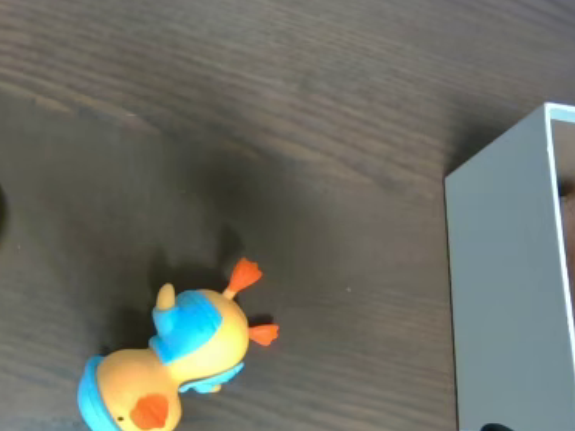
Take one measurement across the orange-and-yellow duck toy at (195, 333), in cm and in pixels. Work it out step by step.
True size ≈ 12.4 cm
Opposite edges: (91, 429), (261, 274)
Size in the image = √((261 - 91)² + (429 - 274)²) = 230 px
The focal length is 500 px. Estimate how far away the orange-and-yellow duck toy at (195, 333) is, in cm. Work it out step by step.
Distance = focal length × true size / size in the image = 500 × 12.4 / 230 = 27.0 cm
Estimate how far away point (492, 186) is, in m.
0.325
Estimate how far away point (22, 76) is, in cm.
34.2
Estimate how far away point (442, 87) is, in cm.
40.3
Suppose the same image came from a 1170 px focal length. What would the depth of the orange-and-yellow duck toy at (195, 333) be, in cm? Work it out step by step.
Distance = focal length × true size / size in the image = 1170 × 12.4 / 230 = 63.1 cm
